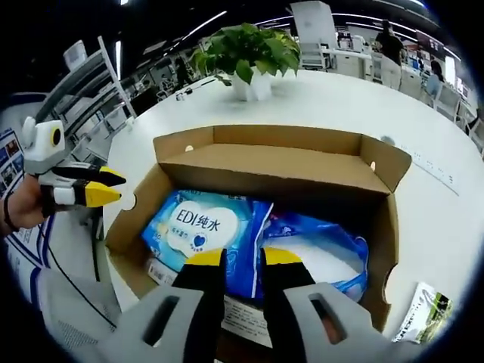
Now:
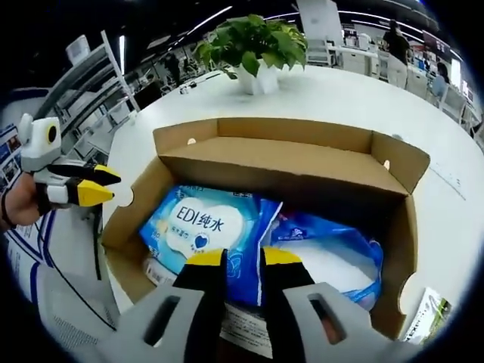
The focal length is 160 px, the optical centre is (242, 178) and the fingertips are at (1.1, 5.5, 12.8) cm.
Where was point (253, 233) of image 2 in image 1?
[247, 232]
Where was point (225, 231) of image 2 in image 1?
[222, 230]
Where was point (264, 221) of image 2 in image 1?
[257, 220]
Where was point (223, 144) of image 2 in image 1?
[218, 151]
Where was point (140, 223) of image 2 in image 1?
[141, 226]
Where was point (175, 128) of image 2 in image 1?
[173, 136]
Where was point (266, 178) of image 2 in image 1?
[258, 181]
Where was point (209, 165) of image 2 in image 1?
[206, 171]
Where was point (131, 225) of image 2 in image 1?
[133, 228]
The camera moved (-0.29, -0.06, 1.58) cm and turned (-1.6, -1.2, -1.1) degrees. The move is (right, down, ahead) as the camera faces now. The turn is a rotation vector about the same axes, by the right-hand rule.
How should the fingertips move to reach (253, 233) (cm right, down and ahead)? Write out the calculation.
In image 1: (247, 232)
Lens distortion: small
With the camera's turn undone = (247, 232) rotated by (1.6, 1.2, 1.1) degrees = (249, 227)
Disparity in y = 227 − 233 = -6 px, too small to triangulate
Depth by eye ≈ 13.7 cm
Right of the camera ≈ 1.0 cm
Down from the camera ≈ 4.9 cm
From the fingertips = (right, down, depth) − fingertips = (1.0, 4.9, 13.7) − (1.1, 5.5, 12.8) = (-0.1, -0.6, 0.9) cm
Between the fingers? maybe
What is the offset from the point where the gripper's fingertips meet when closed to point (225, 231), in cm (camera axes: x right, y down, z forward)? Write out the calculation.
In image 1: (222, 230)
Lens distortion: small
With the camera's turn undone = (222, 230) rotated by (1.6, 1.2, 1.1) degrees = (225, 225)
Disparity in y = 225 − 231 = -6 px, too small to triangulate
Depth by eye ≈ 15.1 cm
Right of the camera ≈ -1.7 cm
Down from the camera ≈ 5.2 cm
From the fingertips = (right, down, depth) − fingertips = (-1.7, 5.2, 15.1) − (1.1, 5.5, 12.8) = (-2.8, -0.3, 2.3) cm
Between the fingers? no
